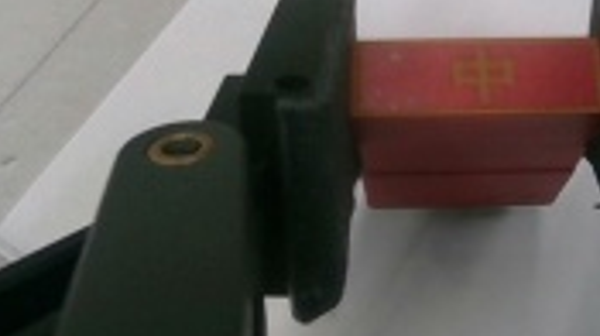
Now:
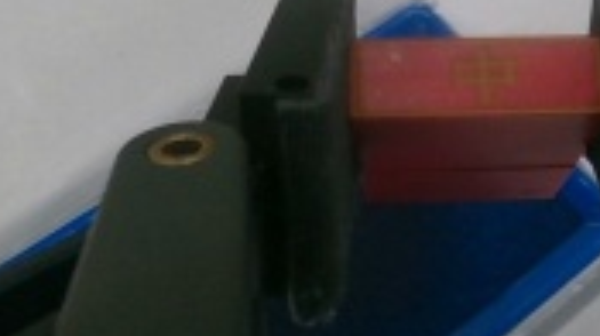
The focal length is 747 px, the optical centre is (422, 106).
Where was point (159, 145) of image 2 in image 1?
on the gripper
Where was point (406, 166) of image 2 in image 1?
on the gripper
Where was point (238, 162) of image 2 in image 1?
on the gripper
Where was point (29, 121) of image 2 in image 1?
out of view
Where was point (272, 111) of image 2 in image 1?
on the gripper
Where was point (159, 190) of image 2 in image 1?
on the gripper
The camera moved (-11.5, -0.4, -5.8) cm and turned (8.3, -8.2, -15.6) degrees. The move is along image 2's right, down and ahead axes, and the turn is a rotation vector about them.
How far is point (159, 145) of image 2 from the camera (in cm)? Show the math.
Match in image 1: it moves with the camera, so can't triangulate
Depth ~ 7.8 cm
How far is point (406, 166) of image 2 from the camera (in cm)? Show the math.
Match in image 1: it moves with the camera, so can't triangulate
Depth ~ 11.3 cm
